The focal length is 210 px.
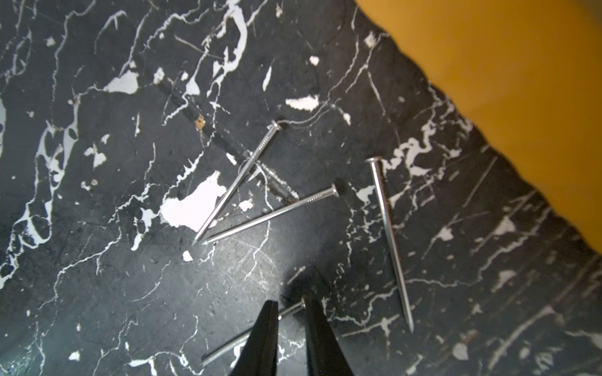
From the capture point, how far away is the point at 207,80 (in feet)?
0.350

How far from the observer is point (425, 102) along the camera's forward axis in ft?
0.291

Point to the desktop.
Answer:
(114, 277)

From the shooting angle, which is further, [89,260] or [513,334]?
[89,260]

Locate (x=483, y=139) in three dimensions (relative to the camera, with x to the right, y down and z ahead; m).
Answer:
(0.078, -0.019, 0.085)

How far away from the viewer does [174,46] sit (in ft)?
0.357

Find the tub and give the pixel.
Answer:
[505,97]

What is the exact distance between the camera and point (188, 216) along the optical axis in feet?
0.375

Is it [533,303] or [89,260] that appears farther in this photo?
[89,260]

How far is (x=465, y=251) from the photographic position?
0.090m

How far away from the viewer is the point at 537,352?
0.087m

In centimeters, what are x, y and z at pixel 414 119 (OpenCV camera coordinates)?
(5.3, -2.8, 9.0)

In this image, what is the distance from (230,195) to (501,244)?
12.0cm

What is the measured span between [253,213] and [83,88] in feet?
0.397

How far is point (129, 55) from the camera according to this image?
0.375 ft

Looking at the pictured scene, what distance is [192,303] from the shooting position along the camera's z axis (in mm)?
118

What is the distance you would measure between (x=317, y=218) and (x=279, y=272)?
1.28 inches

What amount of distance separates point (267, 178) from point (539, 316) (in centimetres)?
12.7

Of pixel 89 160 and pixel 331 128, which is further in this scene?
pixel 89 160
